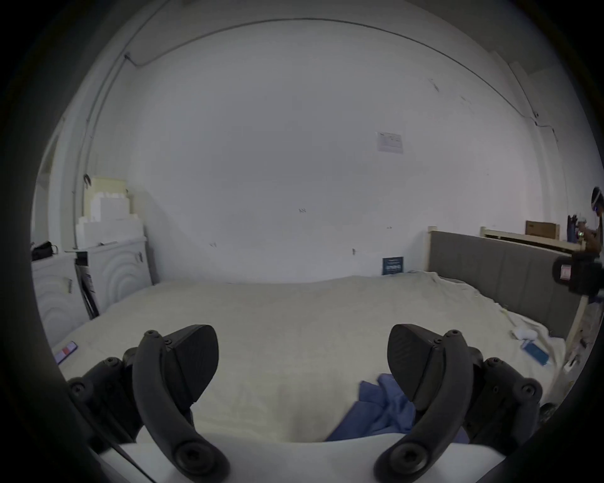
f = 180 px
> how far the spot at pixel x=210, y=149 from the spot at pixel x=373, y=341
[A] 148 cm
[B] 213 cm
[A]
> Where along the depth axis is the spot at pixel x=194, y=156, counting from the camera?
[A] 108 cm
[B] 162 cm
[A]
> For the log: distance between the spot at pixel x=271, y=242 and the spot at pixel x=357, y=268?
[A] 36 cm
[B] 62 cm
[B]
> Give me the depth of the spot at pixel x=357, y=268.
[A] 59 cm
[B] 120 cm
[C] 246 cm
[B]
